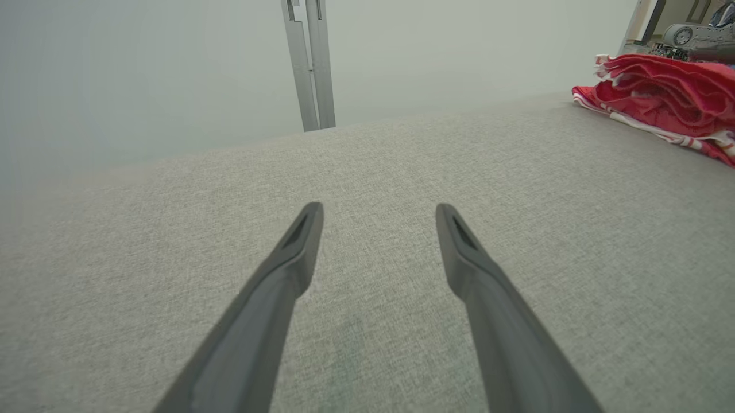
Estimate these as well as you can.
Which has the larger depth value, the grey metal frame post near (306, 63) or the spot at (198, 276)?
the grey metal frame post near (306, 63)
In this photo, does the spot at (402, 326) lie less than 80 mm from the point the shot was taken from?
no
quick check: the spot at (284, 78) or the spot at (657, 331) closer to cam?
the spot at (657, 331)
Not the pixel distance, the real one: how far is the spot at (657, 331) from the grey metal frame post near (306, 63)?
629 mm
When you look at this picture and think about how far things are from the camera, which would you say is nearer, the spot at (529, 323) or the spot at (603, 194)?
the spot at (529, 323)
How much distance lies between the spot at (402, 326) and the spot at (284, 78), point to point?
573 mm
